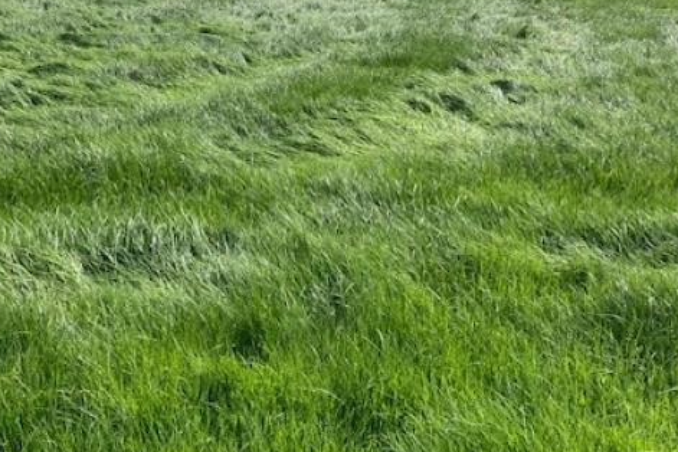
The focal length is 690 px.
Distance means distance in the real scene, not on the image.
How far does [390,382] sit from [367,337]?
0.30m

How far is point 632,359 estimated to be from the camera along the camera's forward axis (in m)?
2.68

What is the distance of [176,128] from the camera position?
540 centimetres

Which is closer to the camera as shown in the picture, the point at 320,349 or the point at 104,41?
the point at 320,349

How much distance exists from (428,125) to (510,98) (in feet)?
4.85

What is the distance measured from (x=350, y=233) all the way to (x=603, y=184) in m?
1.91

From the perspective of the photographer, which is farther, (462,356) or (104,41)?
(104,41)

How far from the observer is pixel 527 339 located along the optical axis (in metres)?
2.75

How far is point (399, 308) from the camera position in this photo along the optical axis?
9.47 ft

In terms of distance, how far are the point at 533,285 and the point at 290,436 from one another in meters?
1.48

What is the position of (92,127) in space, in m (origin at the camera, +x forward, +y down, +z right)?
(5.42, -0.80, -2.00)

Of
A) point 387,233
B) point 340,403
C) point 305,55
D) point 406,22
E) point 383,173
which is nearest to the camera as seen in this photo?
point 340,403

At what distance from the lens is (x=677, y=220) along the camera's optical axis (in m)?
3.96

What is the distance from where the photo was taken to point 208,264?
10.7ft

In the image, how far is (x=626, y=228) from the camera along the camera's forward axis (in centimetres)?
388

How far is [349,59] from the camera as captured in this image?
855 cm

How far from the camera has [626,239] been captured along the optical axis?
3835mm

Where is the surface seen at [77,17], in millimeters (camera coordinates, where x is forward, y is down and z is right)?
(11035, -3486, -4397)

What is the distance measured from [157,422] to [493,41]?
896cm

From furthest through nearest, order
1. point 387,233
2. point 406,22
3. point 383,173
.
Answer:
point 406,22 → point 383,173 → point 387,233

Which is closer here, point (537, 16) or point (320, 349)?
point (320, 349)

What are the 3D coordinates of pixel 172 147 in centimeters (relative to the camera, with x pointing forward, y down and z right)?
(487, -56, -121)

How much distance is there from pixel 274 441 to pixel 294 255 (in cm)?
133
